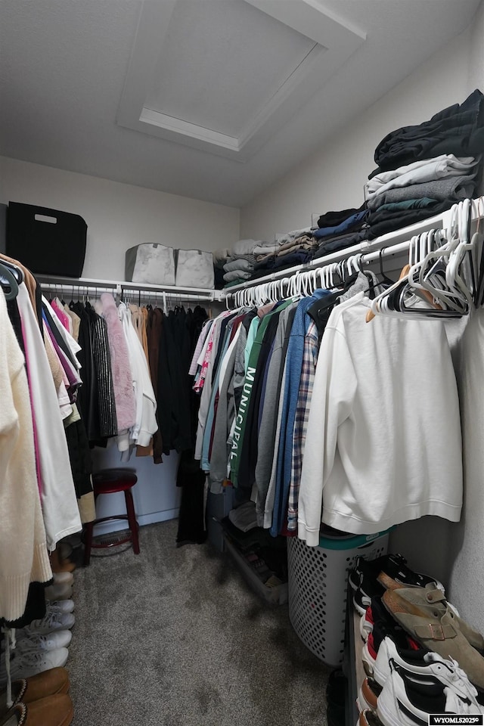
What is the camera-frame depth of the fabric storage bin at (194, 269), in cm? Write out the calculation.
Opposite edges: (194, 249), (194, 288)
Physical size across the view: about 28.1 cm
Size in pixels = 288 - 249 = 39 px
Focal length: about 320 px
Depth = focal length * physical size / size in pixels = 320 * 28.1 / 39 = 230.6 cm
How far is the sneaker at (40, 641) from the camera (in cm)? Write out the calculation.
Opposite edges: (16, 646), (71, 638)
Physical size across the view: about 25.2 cm
Size in pixels = sqrt((71 - 16)^2 + (646 - 638)^2) = 56 px
Depth = focal length * physical size / size in pixels = 320 * 25.2 / 56 = 144.0 cm
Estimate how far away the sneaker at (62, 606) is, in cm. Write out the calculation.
Opposite edges: (47, 606), (74, 606)
Physical size across the view: about 14.0 cm
Size in pixels = 74 - 47 = 27 px
Depth = focal length * physical size / size in pixels = 320 * 14.0 / 27 = 165.9 cm
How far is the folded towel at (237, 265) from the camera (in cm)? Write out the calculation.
Opposite edges: (223, 265), (254, 264)
Physical size across the view: about 20.5 cm
Size in pixels = sqrt((254 - 223)^2 + (265 - 264)^2) = 31 px
Depth = focal length * physical size / size in pixels = 320 * 20.5 / 31 = 211.6 cm
